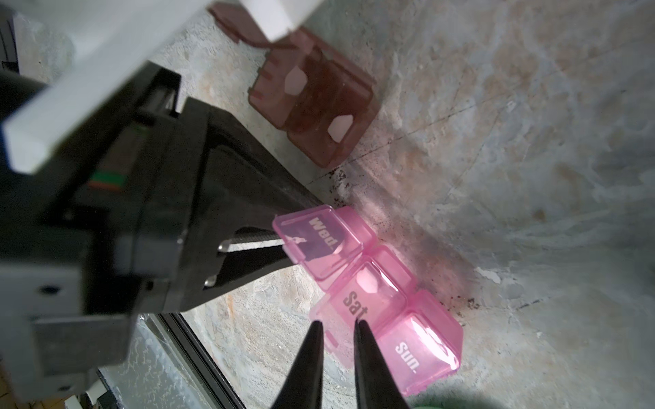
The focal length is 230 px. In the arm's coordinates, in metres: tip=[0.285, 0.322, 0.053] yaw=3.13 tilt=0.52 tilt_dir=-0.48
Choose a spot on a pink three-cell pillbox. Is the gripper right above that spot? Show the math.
Pink three-cell pillbox: pixel (331, 250)
Going straight down, the gripper lands at: (370, 275)
Gap right in the picture ≈ -0.006 m
Gap up in the picture ≈ 0.029 m
Picture right, in the arm's axes = (cos(yaw), sin(yaw)) = (cos(3.13), sin(3.13)) = (-1.000, 0.012)
Picture up, in the arm's axes = (-sin(yaw), cos(yaw)) = (-0.012, -1.000)
Move = gap right · picture right + gap up · picture up = -0.006 · (-1.000, 0.012) + 0.029 · (-0.012, -1.000) = (0.006, -0.029) m
New position = tip + move = (0.285, 0.322) + (0.006, -0.029) = (0.291, 0.293) m
Length of the move = √(0.006² + (-0.029)²) = 0.030 m
Lined up (within 0.02 m)? 0.030 ≥ 0.02, so no
